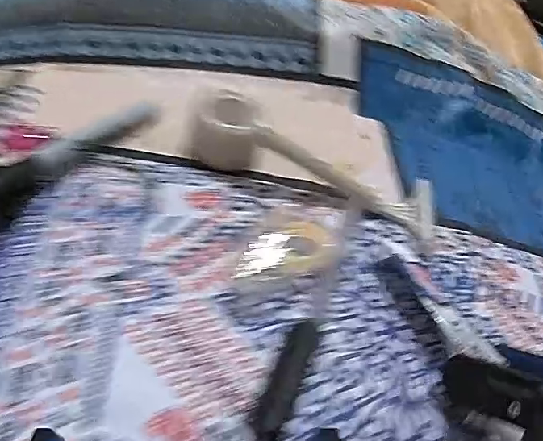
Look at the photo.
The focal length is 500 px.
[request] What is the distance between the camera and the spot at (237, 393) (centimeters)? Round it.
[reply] About 16 cm.
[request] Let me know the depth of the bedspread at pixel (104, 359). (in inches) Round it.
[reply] About 6 in.
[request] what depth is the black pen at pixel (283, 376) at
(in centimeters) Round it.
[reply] About 16 cm.
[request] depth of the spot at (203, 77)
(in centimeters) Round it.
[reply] About 35 cm.
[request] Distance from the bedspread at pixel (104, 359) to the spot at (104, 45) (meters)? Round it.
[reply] About 0.28 m.
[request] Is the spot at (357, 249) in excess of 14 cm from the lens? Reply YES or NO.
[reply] YES.
